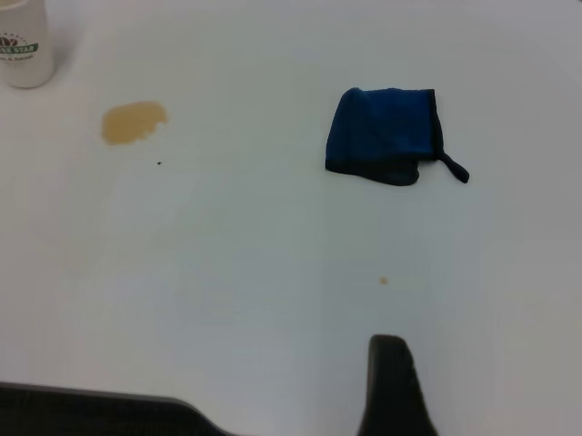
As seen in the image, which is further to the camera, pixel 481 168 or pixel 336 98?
pixel 336 98

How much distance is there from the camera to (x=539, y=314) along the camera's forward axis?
497mm

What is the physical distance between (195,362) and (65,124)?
12.62 inches

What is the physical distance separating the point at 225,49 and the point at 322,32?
0.126 m

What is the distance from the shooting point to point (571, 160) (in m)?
0.594

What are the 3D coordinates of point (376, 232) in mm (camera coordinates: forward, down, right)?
(544, 10, 89)

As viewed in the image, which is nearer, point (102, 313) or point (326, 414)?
point (326, 414)

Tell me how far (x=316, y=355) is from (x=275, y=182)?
191mm

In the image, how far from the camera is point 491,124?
2.041 ft

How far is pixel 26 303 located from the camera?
1.650 feet

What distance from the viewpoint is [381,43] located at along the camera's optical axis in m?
0.697

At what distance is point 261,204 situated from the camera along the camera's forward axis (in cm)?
56.2

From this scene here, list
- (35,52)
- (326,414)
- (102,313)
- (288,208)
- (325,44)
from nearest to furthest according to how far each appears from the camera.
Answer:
(326,414), (102,313), (288,208), (35,52), (325,44)

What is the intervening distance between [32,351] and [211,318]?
15.4cm

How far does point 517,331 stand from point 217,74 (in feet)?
1.422

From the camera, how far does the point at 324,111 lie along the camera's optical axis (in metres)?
0.633

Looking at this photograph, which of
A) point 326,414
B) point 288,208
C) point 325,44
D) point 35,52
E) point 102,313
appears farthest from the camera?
point 325,44

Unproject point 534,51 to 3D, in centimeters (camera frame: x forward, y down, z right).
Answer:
(68.8, -21.2, 30.6)

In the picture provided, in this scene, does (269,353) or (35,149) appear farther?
(35,149)

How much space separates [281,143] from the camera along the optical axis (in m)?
0.607

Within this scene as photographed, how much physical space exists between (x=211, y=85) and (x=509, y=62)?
1.186ft

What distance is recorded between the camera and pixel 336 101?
2.107 ft

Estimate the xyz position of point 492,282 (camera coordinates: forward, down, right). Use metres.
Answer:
(0.515, 0.055, 0.191)
